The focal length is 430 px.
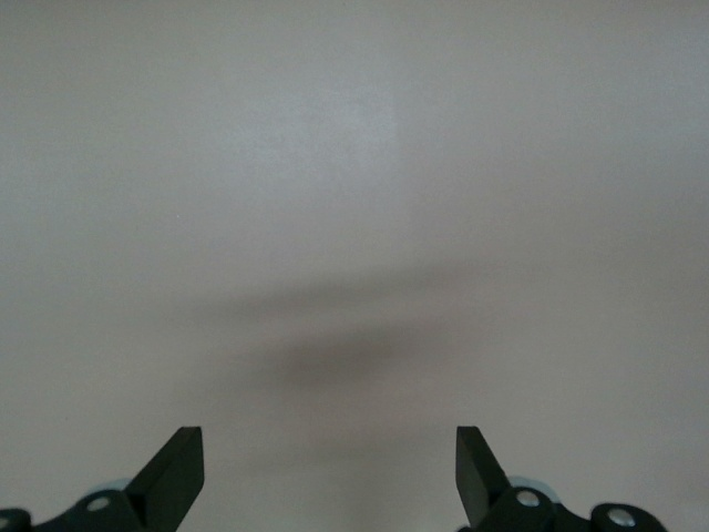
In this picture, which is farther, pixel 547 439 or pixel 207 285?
pixel 547 439

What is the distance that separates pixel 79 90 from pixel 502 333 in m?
0.57

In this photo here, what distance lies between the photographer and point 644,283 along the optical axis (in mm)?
552

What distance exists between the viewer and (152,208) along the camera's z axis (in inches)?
19.59

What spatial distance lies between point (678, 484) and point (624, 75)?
1.843 feet

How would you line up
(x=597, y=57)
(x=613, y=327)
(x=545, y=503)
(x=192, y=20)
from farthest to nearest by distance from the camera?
(x=613, y=327)
(x=597, y=57)
(x=192, y=20)
(x=545, y=503)

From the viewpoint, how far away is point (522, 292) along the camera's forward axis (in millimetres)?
543

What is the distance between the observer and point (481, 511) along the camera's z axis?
0.388 ft

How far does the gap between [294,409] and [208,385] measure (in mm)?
111

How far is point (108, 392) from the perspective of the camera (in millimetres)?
530

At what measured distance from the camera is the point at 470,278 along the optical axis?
53.6cm

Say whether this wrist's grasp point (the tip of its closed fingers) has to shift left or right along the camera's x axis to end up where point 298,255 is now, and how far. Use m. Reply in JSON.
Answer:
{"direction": "left", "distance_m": 0.061}

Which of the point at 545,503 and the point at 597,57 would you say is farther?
the point at 597,57

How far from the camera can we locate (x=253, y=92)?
1.586 feet

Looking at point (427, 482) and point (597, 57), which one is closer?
point (597, 57)

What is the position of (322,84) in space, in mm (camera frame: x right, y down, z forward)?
(-40, -212, 487)

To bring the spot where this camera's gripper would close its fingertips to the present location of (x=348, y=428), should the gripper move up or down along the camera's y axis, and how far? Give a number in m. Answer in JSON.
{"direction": "down", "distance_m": 0.143}

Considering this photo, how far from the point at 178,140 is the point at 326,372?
0.33 m

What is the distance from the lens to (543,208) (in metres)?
0.53

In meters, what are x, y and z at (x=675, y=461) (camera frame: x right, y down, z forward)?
(0.446, 0.268, 0.599)

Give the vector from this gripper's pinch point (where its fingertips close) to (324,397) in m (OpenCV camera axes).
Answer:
(-0.033, 0.100, 0.385)

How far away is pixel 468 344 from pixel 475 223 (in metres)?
0.15

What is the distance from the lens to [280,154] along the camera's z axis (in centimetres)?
49.7

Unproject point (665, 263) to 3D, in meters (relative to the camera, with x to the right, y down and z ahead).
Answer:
(0.397, -0.010, 0.549)

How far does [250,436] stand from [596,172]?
54.6 centimetres

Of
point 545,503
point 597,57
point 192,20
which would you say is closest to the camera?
point 545,503

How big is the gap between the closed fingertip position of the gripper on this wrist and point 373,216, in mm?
375
